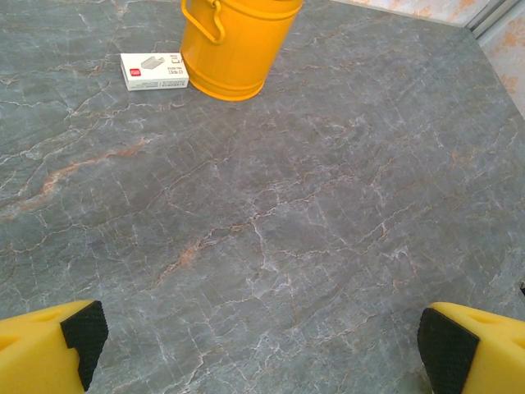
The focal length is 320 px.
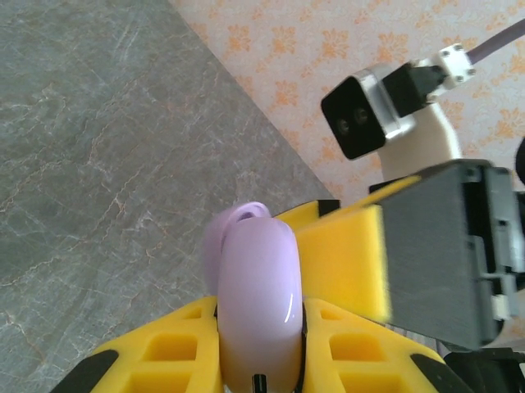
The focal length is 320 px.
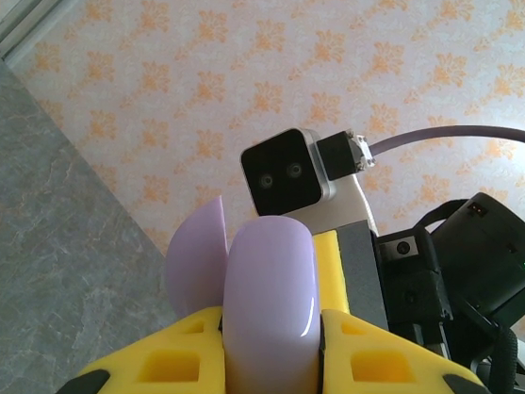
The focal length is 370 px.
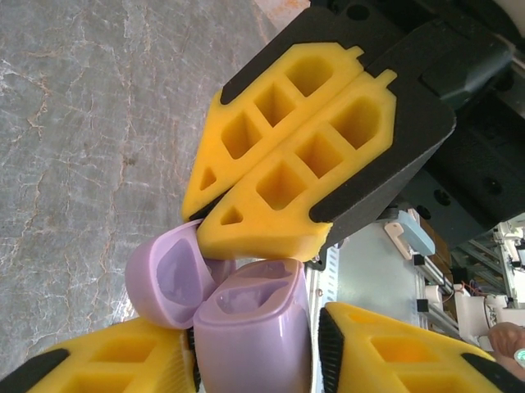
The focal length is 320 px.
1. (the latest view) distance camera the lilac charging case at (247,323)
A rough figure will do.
Looking through the camera, the lilac charging case at (247,323) is about 60 millimetres away.
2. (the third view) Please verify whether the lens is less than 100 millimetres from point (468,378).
yes
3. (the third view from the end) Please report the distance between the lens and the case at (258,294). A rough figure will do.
From where the picture was taken, the case at (258,294) is about 68 millimetres away.
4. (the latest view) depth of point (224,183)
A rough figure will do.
From the lens, point (224,183) is about 86 millimetres away.
